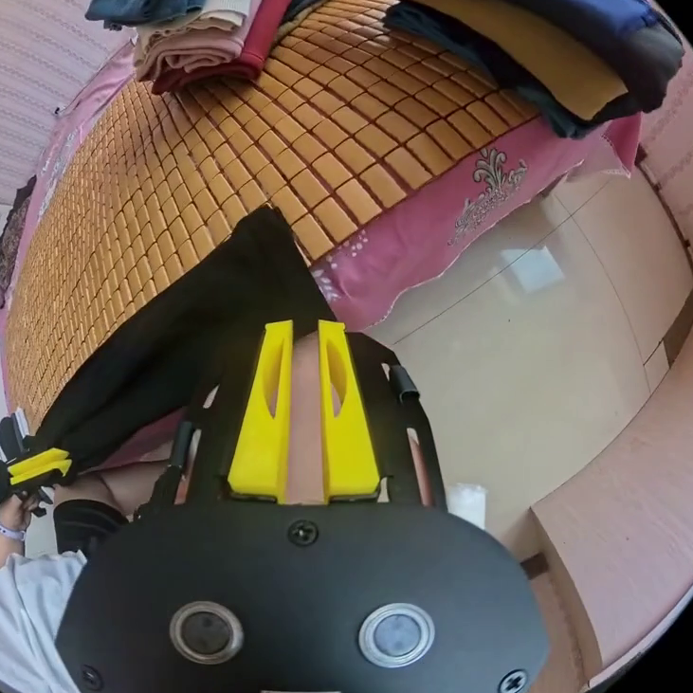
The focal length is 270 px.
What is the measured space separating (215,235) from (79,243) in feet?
1.191

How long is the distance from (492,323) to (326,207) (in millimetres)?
526

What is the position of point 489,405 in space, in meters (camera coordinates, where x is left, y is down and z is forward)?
(-0.330, 0.136, 0.565)

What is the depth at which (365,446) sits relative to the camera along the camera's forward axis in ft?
0.228

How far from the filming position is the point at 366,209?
17.0 centimetres

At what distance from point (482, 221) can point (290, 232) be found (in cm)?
20.6

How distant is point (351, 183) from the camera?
6.70 inches

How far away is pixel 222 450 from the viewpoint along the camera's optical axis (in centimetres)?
6.2

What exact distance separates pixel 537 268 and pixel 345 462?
691 mm

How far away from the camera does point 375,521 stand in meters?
0.049

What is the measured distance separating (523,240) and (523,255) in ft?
0.128

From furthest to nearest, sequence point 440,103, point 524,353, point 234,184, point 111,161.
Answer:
point 524,353
point 111,161
point 234,184
point 440,103

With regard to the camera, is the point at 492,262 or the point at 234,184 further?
the point at 492,262

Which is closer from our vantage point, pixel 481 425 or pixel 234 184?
pixel 234 184

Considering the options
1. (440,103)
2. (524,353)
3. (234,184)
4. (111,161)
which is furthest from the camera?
(524,353)

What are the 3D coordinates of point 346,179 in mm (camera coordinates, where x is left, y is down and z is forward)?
(-3, -121, 171)

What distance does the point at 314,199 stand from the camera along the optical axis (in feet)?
0.582

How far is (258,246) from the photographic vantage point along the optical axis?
187mm

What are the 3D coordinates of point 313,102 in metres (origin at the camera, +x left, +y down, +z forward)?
(0.021, -0.217, 0.175)

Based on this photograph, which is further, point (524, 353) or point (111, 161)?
point (524, 353)

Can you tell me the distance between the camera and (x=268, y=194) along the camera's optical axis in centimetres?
18.8

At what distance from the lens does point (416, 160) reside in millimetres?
159

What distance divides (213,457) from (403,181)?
192mm
